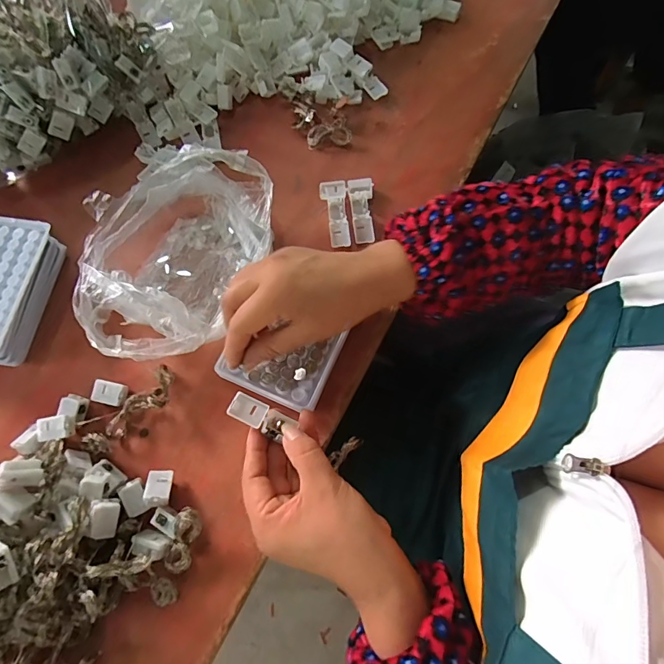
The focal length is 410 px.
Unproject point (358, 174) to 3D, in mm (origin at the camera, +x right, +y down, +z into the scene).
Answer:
(29, -170, 445)

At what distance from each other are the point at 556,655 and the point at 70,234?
1.761 feet

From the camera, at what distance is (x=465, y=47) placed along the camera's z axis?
51.6cm

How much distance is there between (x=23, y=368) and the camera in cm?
39.1

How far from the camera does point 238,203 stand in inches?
15.55

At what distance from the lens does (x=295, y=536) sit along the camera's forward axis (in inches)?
10.45

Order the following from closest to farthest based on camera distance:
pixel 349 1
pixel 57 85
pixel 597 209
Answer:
pixel 597 209 → pixel 57 85 → pixel 349 1

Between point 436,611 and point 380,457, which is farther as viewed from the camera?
point 380,457

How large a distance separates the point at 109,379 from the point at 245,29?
1.342ft

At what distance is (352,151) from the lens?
18.17 inches

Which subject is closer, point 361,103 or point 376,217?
point 376,217

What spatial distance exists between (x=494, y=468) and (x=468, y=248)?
15.7cm

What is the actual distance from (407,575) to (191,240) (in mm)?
362

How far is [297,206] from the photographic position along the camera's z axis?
1.449ft

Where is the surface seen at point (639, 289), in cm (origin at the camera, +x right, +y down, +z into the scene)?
(20.4, -2.8, 27.3)

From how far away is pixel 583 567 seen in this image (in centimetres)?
21.9

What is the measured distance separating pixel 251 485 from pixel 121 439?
0.15 meters

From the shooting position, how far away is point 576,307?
0.31 meters

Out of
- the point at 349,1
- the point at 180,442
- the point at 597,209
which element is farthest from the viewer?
the point at 349,1

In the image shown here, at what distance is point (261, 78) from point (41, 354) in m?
0.39

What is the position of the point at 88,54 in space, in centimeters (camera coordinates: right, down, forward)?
(-24.4, -27.7, 41.1)

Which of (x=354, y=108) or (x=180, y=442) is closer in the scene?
(x=180, y=442)

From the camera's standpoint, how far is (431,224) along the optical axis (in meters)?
0.31
